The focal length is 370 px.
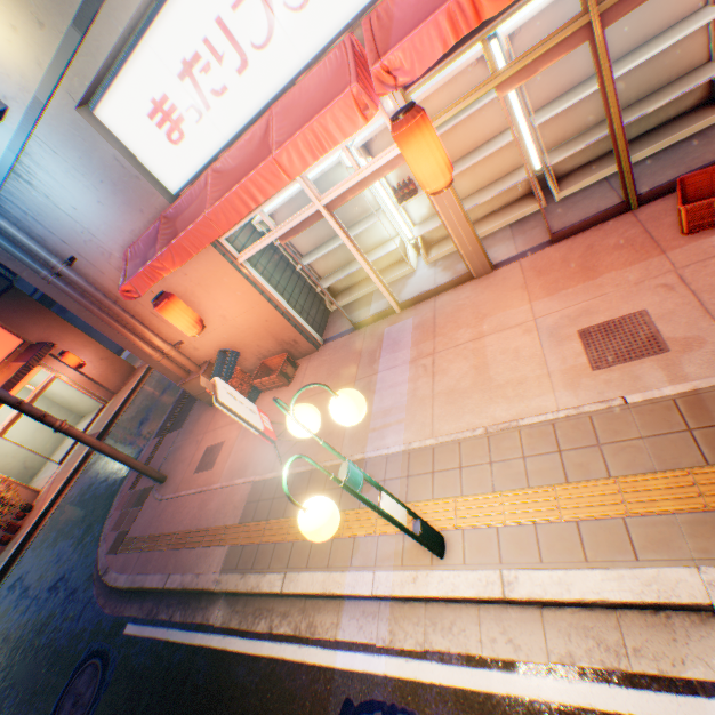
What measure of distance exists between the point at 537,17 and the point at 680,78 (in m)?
2.28

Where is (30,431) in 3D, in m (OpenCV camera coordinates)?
(-15.05, 3.40, 16.72)

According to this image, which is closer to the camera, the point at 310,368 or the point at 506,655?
the point at 506,655

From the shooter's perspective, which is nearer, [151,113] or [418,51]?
[418,51]

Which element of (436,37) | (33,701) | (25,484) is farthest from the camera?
(25,484)

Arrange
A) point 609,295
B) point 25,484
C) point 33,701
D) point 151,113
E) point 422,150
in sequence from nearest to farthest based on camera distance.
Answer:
point 422,150 → point 609,295 → point 151,113 → point 33,701 → point 25,484

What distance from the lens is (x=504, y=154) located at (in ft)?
21.0

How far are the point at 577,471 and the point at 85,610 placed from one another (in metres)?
9.38

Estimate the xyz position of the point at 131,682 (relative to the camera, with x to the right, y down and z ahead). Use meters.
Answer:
(-3.31, 4.77, 5.31)

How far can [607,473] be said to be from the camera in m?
3.27

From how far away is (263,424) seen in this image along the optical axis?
5812mm

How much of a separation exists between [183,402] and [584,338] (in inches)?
415

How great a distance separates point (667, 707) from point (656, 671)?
184 millimetres

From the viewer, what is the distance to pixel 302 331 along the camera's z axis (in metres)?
7.76

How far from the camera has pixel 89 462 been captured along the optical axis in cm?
1362

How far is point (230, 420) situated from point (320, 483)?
3895mm

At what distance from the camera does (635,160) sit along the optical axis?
226 inches

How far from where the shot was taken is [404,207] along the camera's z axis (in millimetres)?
7333

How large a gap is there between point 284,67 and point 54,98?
3.34 metres

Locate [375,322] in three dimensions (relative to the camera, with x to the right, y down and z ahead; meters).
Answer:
(0.35, -0.69, 7.34)

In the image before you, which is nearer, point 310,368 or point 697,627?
point 697,627

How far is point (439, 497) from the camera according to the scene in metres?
4.08

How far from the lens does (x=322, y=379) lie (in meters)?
7.14
